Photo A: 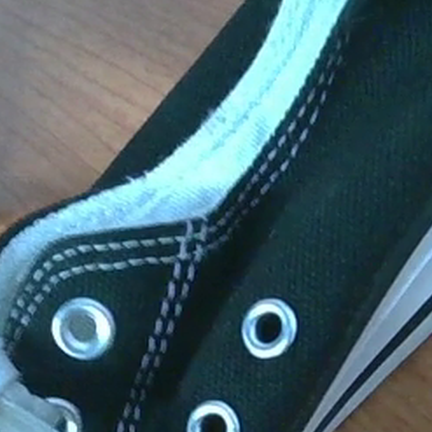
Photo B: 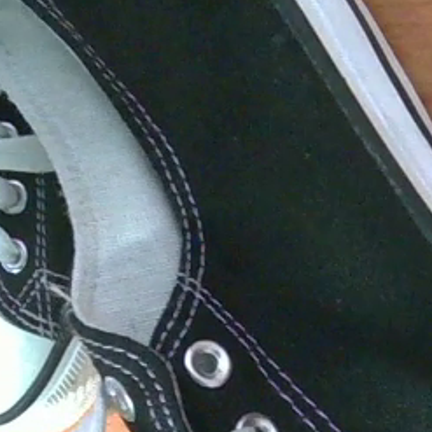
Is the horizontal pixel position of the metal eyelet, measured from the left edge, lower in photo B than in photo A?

no

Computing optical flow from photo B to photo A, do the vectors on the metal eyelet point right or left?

left

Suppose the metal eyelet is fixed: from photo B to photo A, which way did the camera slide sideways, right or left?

right

